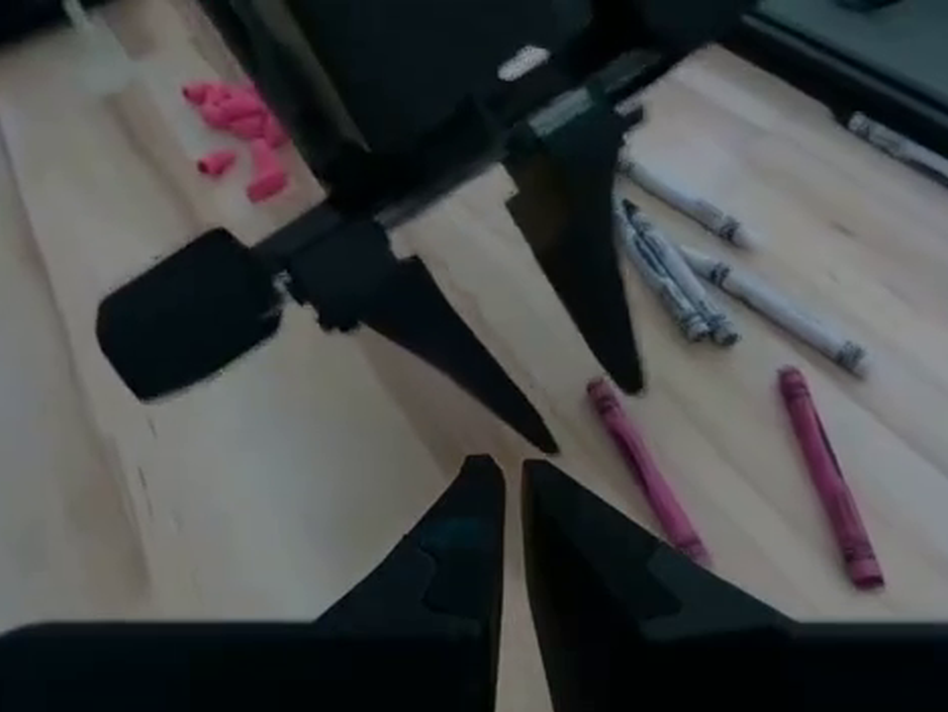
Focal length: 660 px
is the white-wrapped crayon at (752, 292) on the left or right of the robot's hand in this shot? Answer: right
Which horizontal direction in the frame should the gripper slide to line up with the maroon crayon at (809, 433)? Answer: right
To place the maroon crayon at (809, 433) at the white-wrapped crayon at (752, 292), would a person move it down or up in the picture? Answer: up
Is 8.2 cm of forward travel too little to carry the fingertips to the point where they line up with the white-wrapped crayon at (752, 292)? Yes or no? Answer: Yes.
